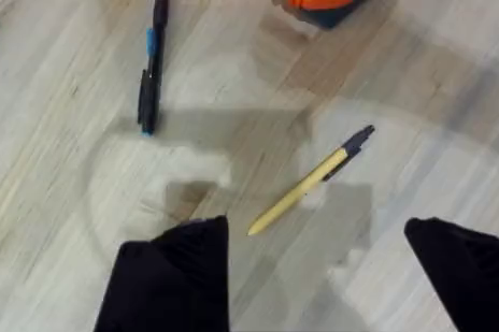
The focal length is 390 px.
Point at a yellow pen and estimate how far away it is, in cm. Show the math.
Position in the image: (343, 155)
Edges: (250, 235), (374, 128)
Apparent size = √((374 − 250)² + (235 − 128)²) = 164 px
True size ≈ 14.9 cm
Distance from the camera = focal length × true size ÷ apparent size = 390 × 14.9 ÷ 164 = 35.4 cm
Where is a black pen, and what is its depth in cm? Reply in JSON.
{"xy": [152, 74], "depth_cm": 33.8}
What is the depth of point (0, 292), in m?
0.36
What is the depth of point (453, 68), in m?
0.36
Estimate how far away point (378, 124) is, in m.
0.36
